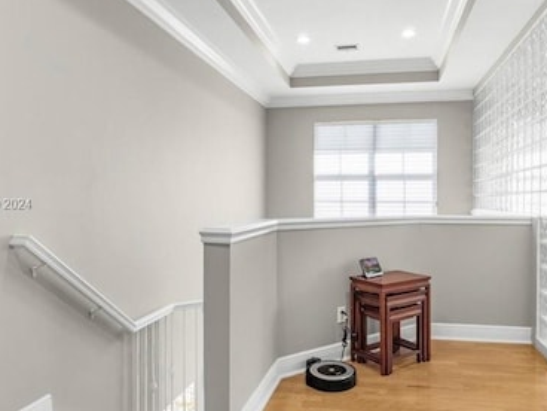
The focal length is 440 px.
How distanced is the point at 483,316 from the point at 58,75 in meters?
3.43

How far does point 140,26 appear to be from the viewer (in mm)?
3193

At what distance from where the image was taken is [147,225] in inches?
130

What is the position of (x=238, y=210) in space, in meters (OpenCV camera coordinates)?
(-0.38, 0.06, 5.23)

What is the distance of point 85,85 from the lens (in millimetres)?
2684

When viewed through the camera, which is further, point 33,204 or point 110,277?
point 110,277

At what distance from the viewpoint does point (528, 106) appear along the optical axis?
3344 mm

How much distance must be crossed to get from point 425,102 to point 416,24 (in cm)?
182

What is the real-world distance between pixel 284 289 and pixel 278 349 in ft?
1.28

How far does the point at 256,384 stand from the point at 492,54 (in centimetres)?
369

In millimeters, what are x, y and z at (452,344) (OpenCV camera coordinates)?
(1443, 1114, 3411)

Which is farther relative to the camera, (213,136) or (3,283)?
(213,136)

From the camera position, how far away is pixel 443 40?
4.35 m

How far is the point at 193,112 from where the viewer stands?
4016 millimetres

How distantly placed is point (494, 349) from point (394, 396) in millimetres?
1221

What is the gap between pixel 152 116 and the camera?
3357mm

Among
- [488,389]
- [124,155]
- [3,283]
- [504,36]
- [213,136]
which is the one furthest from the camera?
[213,136]

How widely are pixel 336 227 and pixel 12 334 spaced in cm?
197

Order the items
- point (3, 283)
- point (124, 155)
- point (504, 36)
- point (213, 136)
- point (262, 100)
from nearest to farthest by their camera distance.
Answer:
point (3, 283) → point (124, 155) → point (504, 36) → point (213, 136) → point (262, 100)

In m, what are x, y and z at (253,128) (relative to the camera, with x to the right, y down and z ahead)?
(-0.23, -0.98, 5.69)

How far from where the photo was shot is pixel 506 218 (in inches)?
134

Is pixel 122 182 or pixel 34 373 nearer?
pixel 34 373

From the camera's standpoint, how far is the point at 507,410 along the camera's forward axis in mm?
2313
